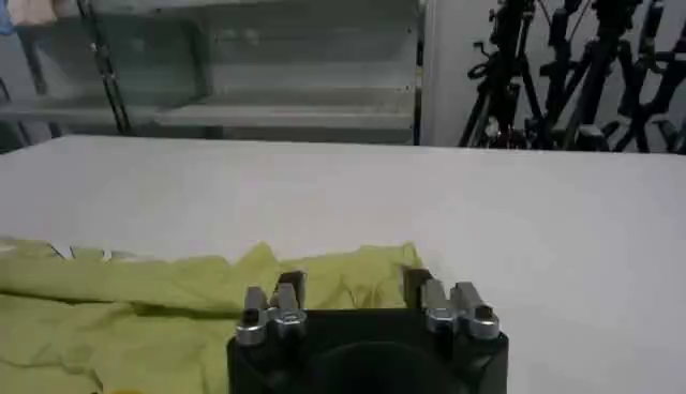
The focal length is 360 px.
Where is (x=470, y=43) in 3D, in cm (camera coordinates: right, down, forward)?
(44.4, -58.2, 127.9)

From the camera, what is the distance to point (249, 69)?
1.459 meters

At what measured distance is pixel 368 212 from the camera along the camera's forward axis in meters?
0.409

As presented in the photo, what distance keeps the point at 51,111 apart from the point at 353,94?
116.8 cm

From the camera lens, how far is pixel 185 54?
1390 mm

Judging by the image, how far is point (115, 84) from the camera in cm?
111.0

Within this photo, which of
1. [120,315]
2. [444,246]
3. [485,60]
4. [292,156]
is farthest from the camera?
[485,60]

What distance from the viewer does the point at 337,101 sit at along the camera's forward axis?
126.5 centimetres

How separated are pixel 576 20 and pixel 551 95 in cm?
24.5

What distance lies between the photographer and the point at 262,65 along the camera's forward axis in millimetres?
1442

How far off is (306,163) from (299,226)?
19.3 cm

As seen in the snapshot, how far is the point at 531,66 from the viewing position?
125.3 centimetres

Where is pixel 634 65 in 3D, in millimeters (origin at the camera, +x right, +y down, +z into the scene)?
(840, -405, 1030)

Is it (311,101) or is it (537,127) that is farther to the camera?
(311,101)

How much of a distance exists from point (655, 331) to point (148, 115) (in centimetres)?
139.8

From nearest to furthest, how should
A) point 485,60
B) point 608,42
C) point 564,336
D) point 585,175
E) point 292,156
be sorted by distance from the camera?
point 564,336, point 585,175, point 292,156, point 608,42, point 485,60

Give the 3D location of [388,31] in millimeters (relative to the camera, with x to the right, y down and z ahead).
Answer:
(148, -620, 1271)

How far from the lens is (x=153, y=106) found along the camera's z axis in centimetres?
125.3

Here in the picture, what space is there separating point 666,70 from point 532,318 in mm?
1266

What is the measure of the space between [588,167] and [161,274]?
0.544 meters

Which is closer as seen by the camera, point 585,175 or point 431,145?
point 585,175

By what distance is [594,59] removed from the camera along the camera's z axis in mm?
987

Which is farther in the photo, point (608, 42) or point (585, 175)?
point (608, 42)
